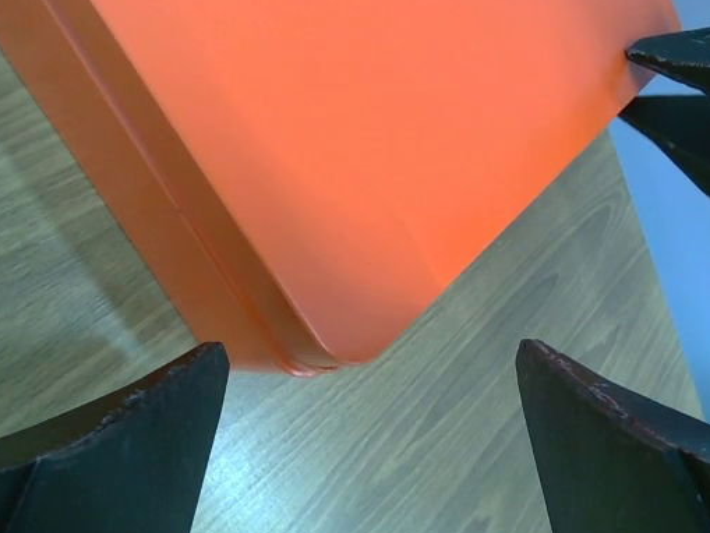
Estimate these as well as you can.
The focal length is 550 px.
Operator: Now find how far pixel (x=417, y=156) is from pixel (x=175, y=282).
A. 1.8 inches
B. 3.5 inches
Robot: B. 3.5 inches
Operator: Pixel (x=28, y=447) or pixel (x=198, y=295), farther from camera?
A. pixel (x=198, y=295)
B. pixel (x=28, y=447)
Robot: A. pixel (x=198, y=295)
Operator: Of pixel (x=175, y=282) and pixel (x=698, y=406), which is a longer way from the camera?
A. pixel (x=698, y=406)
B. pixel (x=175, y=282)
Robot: A. pixel (x=698, y=406)
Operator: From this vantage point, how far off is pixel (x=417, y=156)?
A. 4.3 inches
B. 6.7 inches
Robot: B. 6.7 inches
